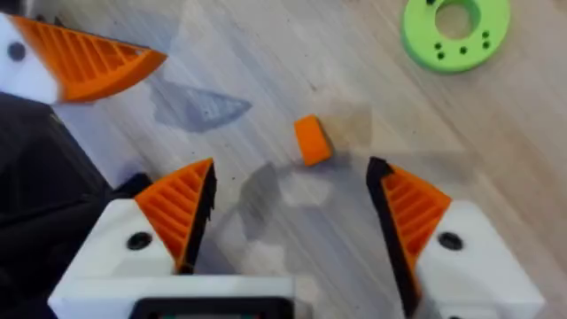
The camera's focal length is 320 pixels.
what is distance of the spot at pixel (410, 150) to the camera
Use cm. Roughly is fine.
31 cm or so.
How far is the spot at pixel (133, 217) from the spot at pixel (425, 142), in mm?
About 260 mm apart.
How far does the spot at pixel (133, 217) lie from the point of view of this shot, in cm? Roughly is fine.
That's 16 cm.
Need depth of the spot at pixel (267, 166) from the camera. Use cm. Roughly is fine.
It's 33 cm away.
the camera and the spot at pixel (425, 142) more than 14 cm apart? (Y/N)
Y
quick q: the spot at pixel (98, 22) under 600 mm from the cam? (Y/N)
Y
